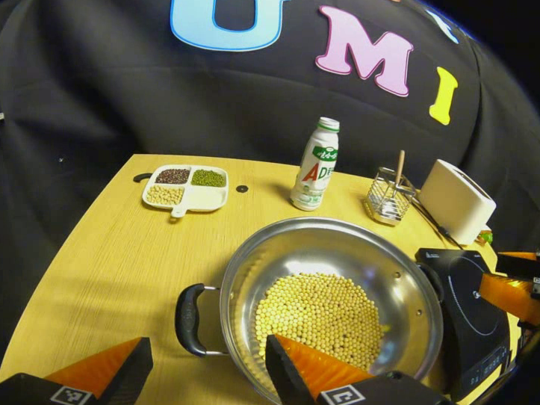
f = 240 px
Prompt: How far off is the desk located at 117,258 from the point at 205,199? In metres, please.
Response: 0.204 metres

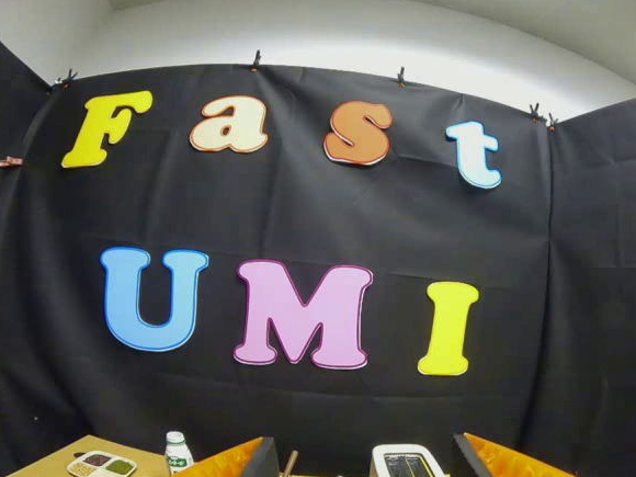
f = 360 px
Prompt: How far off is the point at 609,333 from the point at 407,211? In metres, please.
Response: 0.753 metres

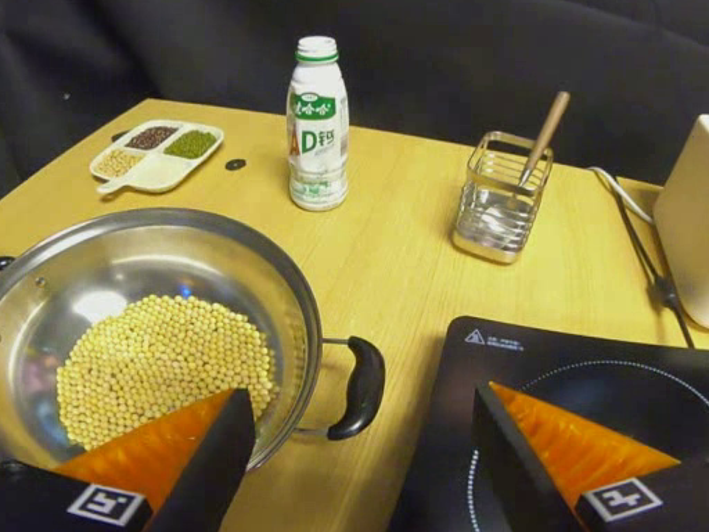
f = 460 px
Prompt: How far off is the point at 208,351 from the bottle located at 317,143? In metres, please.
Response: 0.253 metres

